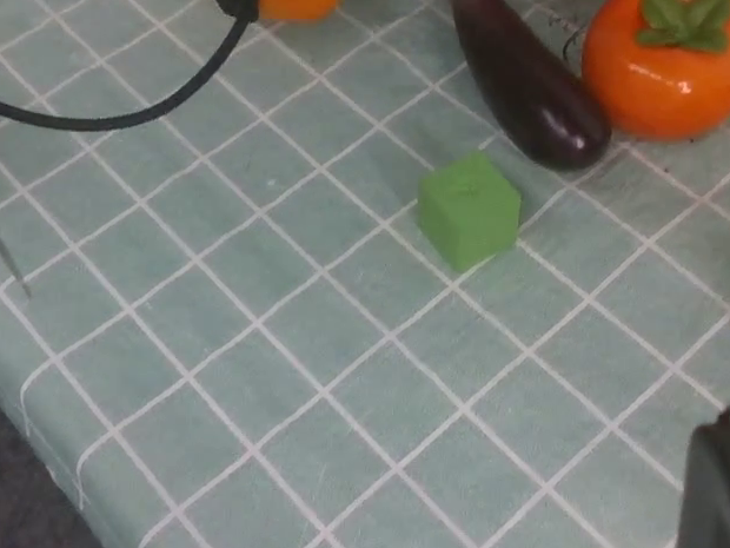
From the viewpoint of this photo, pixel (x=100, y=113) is 22.5in away.
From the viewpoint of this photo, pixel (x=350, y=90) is 22.4in away.
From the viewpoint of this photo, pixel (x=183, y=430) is 18.3in away.
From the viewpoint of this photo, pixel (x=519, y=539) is 16.9in away.
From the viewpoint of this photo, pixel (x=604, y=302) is 19.2in away.
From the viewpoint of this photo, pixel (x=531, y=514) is 17.1in away.
